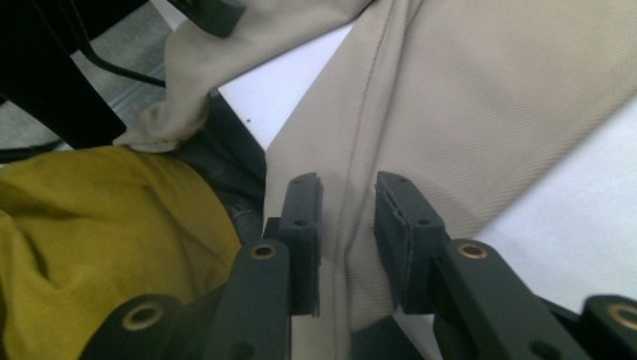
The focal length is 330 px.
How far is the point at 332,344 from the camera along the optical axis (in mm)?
91

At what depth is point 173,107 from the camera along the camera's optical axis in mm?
187

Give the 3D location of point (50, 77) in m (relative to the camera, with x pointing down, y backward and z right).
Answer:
(-0.105, -0.333, -0.275)

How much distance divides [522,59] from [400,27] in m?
0.047

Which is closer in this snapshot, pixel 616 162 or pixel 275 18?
pixel 616 162

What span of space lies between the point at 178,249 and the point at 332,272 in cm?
15.5

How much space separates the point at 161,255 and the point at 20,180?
14.0cm

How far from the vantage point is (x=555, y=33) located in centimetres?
11.1

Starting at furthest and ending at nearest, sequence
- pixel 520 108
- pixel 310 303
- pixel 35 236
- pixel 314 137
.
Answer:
pixel 35 236 → pixel 314 137 → pixel 520 108 → pixel 310 303

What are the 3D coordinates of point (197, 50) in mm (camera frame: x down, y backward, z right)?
(-70, -176, -65)

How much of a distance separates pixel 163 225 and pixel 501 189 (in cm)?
20.9

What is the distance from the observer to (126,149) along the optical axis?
0.270m

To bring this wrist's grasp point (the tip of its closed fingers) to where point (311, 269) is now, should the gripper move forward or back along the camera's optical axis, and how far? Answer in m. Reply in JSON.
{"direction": "back", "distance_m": 0.039}

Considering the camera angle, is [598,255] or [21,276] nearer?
[598,255]

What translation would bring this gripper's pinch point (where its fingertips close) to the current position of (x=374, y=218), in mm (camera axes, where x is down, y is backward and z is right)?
(5, 19, 7)

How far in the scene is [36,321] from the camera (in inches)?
6.43

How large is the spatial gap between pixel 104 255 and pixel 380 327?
7.24 inches

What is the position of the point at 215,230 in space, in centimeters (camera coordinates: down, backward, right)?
(3.5, -22.5, -7.1)

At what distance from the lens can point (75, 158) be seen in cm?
27.0

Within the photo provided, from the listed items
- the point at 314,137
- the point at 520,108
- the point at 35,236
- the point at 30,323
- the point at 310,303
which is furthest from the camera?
the point at 35,236

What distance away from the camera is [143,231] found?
0.219m

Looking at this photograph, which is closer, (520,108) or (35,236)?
(520,108)

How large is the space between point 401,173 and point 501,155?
0.029 metres

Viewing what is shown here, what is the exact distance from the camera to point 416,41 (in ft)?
0.437

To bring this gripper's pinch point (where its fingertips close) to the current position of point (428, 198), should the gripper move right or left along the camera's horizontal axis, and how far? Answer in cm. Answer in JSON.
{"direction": "right", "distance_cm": 2.4}

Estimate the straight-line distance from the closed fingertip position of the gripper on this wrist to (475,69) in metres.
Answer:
0.066

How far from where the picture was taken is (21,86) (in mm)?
323
